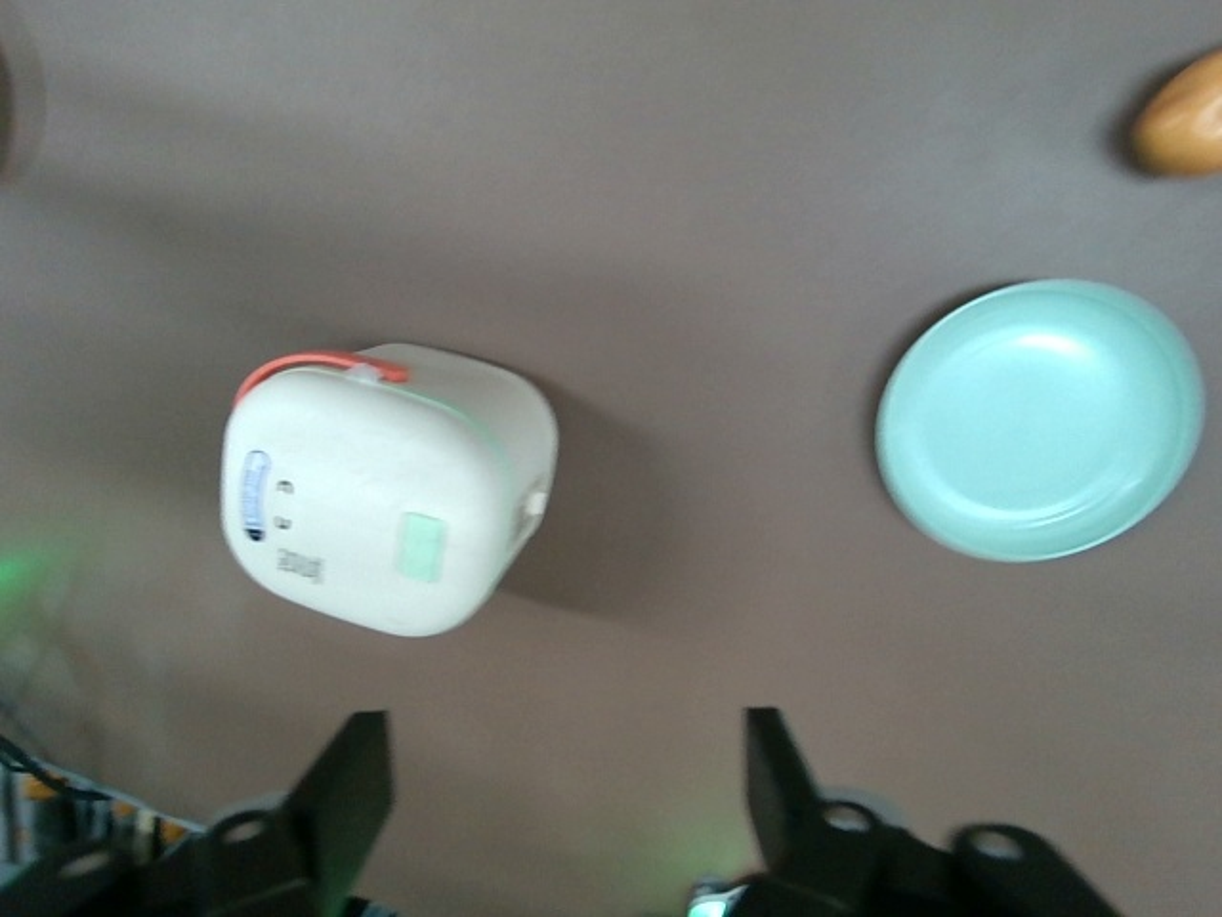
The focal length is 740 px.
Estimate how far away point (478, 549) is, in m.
0.456
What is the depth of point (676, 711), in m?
0.664
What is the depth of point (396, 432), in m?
0.440
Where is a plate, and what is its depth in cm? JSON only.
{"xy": [1041, 419], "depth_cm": 51.9}
